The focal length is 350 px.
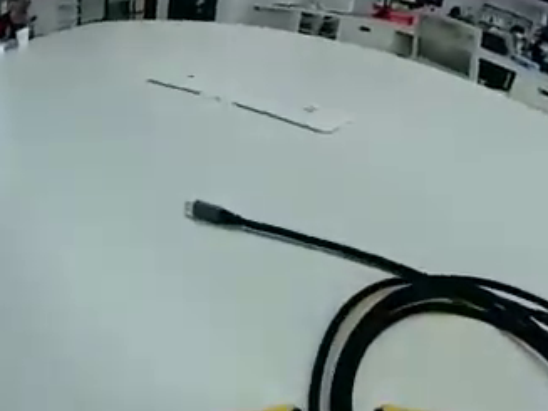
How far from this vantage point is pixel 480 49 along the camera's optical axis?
1.427 metres

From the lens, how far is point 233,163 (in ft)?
0.916

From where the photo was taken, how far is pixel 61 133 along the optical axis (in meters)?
0.336

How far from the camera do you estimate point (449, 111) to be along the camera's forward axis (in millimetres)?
474

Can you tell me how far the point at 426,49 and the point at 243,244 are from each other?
6.506 feet

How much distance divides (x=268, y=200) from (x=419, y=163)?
156 millimetres

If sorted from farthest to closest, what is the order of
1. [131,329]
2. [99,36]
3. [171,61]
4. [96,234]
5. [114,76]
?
[99,36] → [171,61] → [114,76] → [96,234] → [131,329]

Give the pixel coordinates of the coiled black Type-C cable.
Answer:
(460,359)

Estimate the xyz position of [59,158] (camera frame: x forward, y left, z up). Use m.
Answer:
(0.287, 0.203, 0.050)

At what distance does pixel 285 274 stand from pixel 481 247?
0.138 meters

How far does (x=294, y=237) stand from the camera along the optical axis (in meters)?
0.203

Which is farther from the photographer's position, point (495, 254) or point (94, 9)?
point (94, 9)

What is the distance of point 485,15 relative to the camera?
4627 millimetres

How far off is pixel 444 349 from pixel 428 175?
0.182 m

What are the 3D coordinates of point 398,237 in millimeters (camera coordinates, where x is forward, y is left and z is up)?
(213, -78, -19)

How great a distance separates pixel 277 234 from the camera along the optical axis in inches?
8.08

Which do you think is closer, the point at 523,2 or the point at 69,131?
the point at 69,131

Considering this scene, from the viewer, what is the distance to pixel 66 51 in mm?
857
